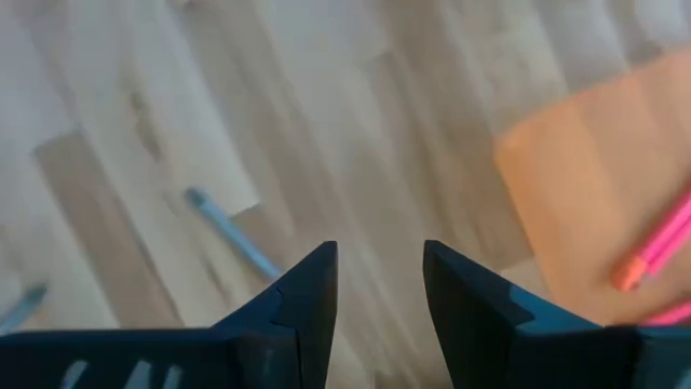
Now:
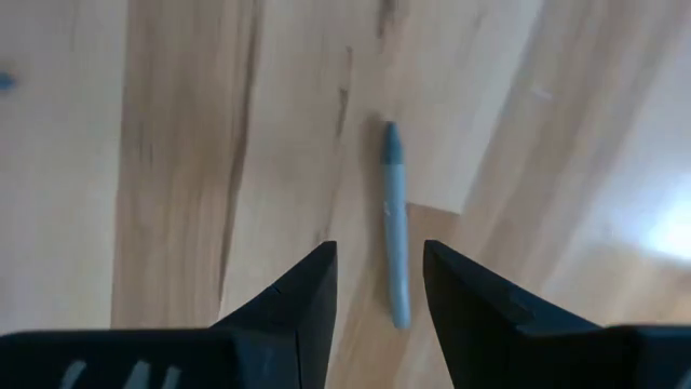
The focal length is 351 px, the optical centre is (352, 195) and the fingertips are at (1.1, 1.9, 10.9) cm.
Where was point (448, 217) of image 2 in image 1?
[254, 210]
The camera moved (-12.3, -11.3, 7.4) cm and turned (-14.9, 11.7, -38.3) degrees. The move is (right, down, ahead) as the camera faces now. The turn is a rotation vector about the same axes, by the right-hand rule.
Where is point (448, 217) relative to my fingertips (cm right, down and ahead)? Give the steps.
In image 1: (254, 210)
Lens distortion: small
Corrected for the turn = (254, 210) rotated by (14.9, -11.7, 38.3) degrees = (215, 23)
Parallax in x = 215 - 448 = -233 px
Pixels from centre = 215 - 352 = -137 px
Depth = (focal length × move right - pixels from centre × move ahead) / parallax = (351 × (-12.3) - (-137) × 7.4) / (-233) = (-4317.3 - (-1013.8)) / (-233) = -3303.5 / (-233) = 14.2 cm
Right of the camera = (x - centre x) × depth / focal length = (448 - 352) × 14.2 / 351 = 3.9 cm
Down from the camera = (y - centre y) × depth / focal length = (217 - 195) × 14.2 / 351 = 0.9 cm
From the fingertips = (right, down, depth) - fingertips = (3.9, 0.9, 14.2) - (1.1, 1.9, 10.9) = (2.8, -1.0, 3.3) cm
Between the fingers? no
